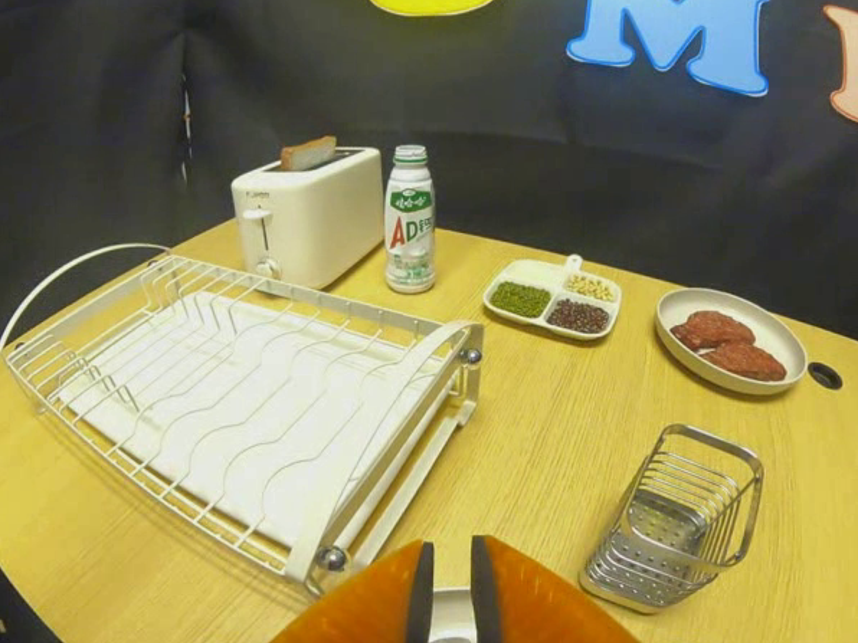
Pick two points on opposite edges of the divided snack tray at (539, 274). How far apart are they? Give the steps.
Physical size: about 16.0 cm
Edges: (495, 273), (618, 310)
Size in pixels = sqrt((618 - 495)^2 + (310 - 273)^2) = 128 px
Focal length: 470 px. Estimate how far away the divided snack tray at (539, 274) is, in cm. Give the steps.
Depth = focal length * physical size / size in pixels = 470 * 16.0 / 128 = 58.8 cm
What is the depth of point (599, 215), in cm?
72.8
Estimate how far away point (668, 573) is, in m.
0.226
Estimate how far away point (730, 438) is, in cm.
37.2
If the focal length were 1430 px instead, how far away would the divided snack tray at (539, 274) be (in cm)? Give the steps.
Depth = focal length * physical size / size in pixels = 1430 * 16.0 / 128 = 178.8 cm
